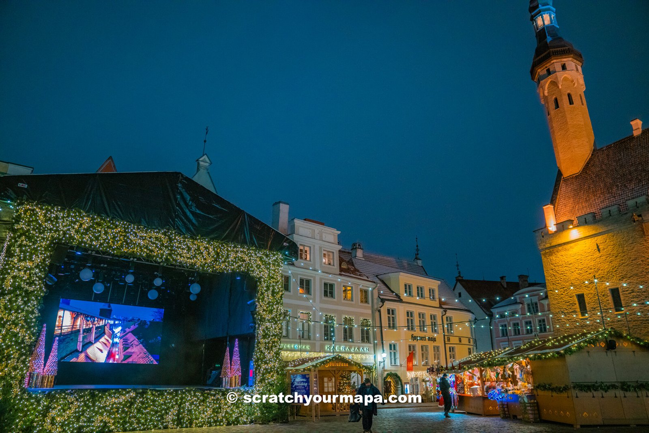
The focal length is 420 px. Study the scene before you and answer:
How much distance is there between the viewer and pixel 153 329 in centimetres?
1914

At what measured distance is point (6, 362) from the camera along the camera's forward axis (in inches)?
411

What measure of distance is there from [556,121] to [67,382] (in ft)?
93.3

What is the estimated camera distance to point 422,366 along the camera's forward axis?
31.1 metres

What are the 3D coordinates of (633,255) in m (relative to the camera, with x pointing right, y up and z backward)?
(13.41, -1.71, -18.02)

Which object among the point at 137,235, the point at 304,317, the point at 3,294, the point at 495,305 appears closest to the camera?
the point at 3,294

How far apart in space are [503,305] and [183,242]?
1294 inches

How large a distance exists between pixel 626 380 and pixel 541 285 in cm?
2429

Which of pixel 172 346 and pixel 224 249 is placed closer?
pixel 224 249

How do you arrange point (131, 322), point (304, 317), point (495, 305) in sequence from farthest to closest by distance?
point (495, 305), point (304, 317), point (131, 322)

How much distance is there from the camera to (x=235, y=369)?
53.5 feet

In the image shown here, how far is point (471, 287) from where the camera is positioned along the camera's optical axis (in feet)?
142

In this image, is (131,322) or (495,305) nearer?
(131,322)

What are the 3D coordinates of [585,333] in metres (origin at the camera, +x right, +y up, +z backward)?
(10.15, -4.54, -16.14)

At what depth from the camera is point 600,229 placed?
19344 millimetres

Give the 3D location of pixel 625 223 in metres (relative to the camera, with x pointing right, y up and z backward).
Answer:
(13.33, -0.31, -18.39)

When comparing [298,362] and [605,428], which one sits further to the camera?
[298,362]

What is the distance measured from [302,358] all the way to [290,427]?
7176 millimetres

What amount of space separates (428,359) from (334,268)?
11.0 metres

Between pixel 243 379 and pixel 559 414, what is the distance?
11219 millimetres

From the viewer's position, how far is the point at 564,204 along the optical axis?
2253cm

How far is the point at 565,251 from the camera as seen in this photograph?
2088 centimetres

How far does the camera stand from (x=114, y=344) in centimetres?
1778
